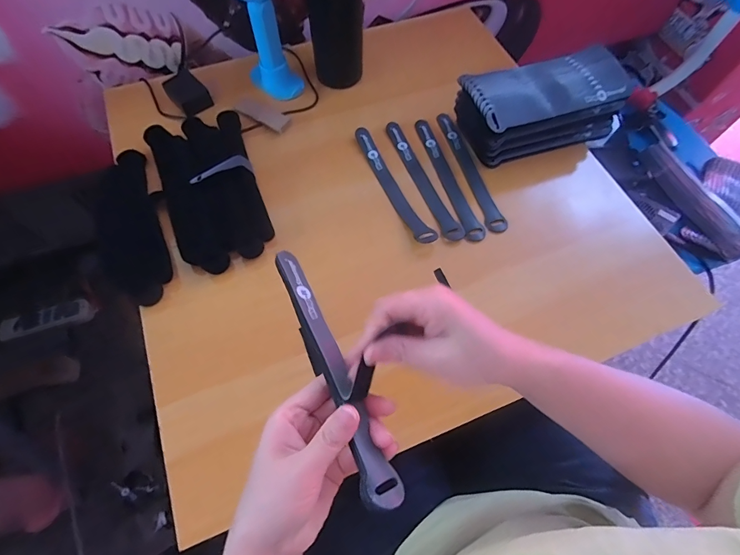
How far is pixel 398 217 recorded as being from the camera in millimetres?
480

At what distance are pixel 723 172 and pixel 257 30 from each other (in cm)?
77.6

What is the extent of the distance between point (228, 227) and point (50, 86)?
1.446 feet

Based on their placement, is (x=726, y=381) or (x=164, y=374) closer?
(x=164, y=374)

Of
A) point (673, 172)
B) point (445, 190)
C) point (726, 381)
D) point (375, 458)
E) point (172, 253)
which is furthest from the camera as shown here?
point (726, 381)

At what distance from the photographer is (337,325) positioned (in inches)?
17.00

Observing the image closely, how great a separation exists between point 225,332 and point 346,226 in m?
0.188

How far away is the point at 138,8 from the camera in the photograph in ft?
1.835

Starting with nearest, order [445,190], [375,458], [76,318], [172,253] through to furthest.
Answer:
[375,458]
[172,253]
[445,190]
[76,318]

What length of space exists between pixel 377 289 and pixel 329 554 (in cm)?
27.4

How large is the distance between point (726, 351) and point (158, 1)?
147.3cm

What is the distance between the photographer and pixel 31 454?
0.683 meters

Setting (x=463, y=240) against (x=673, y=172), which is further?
(x=673, y=172)

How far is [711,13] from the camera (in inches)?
39.73

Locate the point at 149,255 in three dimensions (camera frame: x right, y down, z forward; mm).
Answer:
(-252, -26, 443)

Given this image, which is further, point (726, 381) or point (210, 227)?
point (726, 381)

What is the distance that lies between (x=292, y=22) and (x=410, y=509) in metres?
0.740

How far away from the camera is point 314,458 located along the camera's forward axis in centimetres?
24.4

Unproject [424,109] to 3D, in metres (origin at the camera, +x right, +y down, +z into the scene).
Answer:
(0.082, -0.252, 0.584)

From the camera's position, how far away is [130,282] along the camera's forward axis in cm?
42.5

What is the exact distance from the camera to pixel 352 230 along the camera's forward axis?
48.0 cm

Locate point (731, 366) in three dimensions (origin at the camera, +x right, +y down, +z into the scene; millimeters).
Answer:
(958, 236, 1032)

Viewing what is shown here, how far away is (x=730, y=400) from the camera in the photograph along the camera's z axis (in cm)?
103.9
